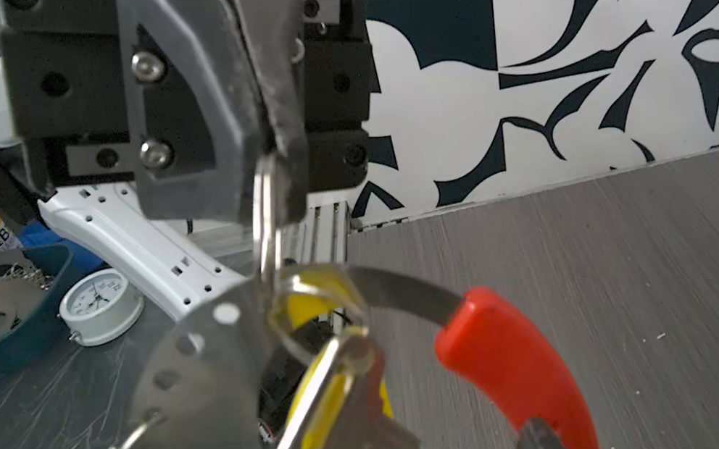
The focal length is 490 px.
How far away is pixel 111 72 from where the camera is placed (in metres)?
0.140

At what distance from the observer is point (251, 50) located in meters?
0.100

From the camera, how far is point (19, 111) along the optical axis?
0.452ft

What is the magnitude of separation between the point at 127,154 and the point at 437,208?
657mm

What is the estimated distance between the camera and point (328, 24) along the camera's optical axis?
166mm

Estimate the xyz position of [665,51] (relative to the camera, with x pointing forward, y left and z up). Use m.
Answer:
(0.614, -0.430, 0.227)

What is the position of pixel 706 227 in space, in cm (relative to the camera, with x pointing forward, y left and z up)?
(55.3, -42.5, -0.4)

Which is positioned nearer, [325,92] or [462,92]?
[325,92]

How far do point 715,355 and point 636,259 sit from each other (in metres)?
0.127

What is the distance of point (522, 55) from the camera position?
2.043ft

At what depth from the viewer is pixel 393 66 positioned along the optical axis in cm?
63.5

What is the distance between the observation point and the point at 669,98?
25.92 inches

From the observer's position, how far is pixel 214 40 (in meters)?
0.099

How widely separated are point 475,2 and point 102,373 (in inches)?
24.45

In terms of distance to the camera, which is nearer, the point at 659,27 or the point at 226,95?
the point at 226,95

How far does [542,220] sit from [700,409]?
10.62 inches

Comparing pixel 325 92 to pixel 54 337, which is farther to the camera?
pixel 54 337

